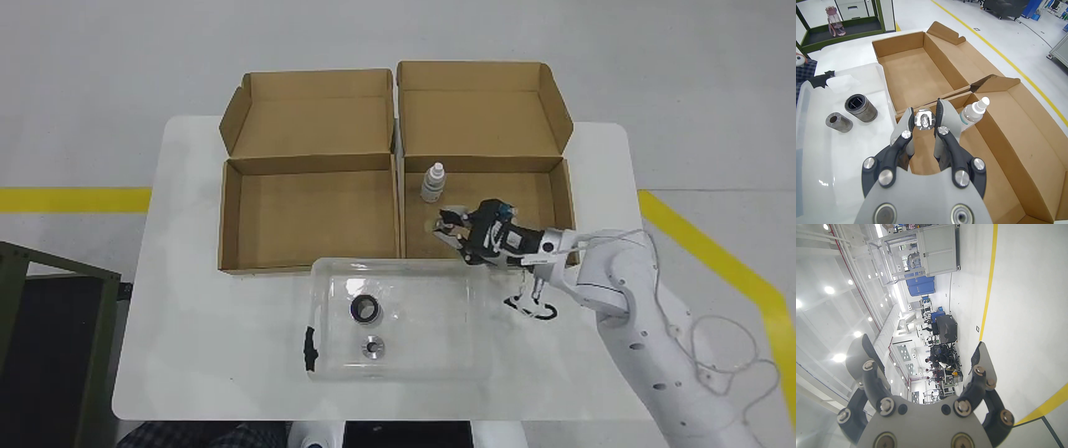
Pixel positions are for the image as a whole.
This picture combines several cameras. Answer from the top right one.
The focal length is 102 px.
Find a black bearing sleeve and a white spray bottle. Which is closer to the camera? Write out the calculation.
Black bearing sleeve: pixel (861, 107), depth: about 23.1 cm
White spray bottle: pixel (973, 114), depth: about 19.5 cm
Compare the depths: 19.5 < 23.1
Closer: white spray bottle
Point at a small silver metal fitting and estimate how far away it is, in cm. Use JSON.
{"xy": [923, 123], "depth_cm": 11.1}
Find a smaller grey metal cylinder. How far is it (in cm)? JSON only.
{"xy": [839, 122], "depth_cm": 23.4}
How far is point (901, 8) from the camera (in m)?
2.28
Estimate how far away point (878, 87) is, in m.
0.33
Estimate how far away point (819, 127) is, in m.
0.25
